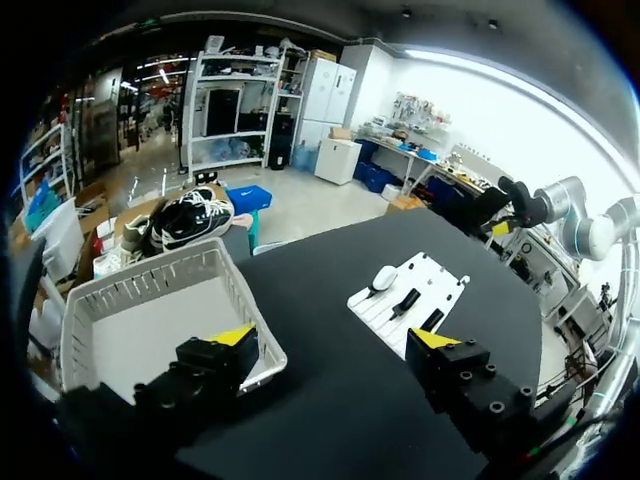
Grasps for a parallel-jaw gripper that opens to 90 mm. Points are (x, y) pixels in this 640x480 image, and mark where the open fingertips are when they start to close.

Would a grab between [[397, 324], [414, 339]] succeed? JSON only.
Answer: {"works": false, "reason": "misses"}

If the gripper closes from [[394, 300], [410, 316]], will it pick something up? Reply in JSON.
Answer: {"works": true}

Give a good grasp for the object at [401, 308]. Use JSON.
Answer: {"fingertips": [[394, 302], [410, 315]]}

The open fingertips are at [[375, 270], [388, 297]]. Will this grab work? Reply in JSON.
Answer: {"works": true}

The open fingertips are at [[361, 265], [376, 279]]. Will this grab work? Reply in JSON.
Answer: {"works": false, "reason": "finger_hits_object"}

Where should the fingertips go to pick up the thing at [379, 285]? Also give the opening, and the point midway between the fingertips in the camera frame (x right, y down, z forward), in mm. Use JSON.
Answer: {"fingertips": [[374, 275], [389, 290]], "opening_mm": 44, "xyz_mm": [88, 57, 382]}

